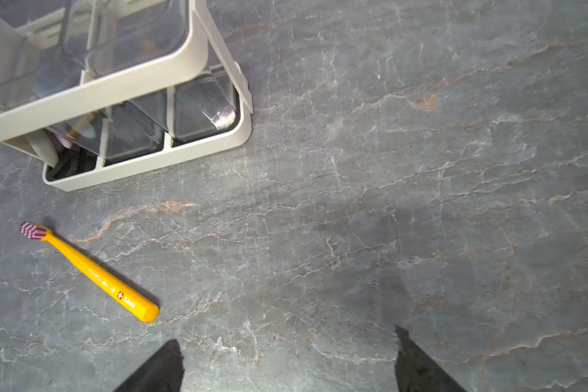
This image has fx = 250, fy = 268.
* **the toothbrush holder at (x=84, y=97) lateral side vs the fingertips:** Left.
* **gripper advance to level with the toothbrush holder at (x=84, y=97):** 11.6 cm.
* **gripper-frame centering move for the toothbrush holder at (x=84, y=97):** Left by 13.6 cm, up by 8.0 cm.
